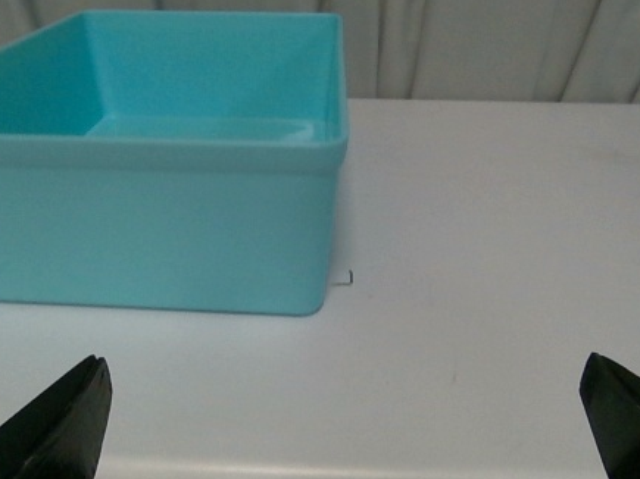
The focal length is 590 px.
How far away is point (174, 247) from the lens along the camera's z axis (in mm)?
303

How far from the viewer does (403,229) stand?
43.0cm

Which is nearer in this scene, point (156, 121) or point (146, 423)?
point (146, 423)

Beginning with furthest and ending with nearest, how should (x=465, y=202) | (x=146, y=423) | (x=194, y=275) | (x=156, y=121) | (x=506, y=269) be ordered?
(x=156, y=121), (x=465, y=202), (x=506, y=269), (x=194, y=275), (x=146, y=423)

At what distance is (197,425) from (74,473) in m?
0.189

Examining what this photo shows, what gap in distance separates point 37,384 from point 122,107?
36.1cm

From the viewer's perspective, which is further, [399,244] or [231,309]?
[399,244]

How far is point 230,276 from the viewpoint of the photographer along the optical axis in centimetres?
31.5

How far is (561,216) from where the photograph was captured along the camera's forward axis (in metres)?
0.466

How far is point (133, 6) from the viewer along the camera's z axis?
0.570m

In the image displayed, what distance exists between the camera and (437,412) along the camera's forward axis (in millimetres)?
279

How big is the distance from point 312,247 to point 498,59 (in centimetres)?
40.0

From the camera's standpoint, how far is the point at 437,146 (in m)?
0.570

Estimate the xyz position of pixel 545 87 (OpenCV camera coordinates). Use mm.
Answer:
(237, -161, 634)

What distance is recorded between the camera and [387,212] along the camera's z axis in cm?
45.3

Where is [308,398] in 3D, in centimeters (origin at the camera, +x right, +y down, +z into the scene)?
(-0.6, 7.7, 28.2)

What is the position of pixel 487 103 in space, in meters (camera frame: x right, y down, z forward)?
(0.185, -0.151, 0.661)

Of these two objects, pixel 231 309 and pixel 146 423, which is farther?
pixel 231 309

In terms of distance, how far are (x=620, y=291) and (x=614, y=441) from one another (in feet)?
1.042

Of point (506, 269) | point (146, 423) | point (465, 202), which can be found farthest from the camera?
point (465, 202)

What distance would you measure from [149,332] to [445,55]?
0.433m

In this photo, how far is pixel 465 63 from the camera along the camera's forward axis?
23.92 inches

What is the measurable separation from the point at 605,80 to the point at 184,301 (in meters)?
0.522
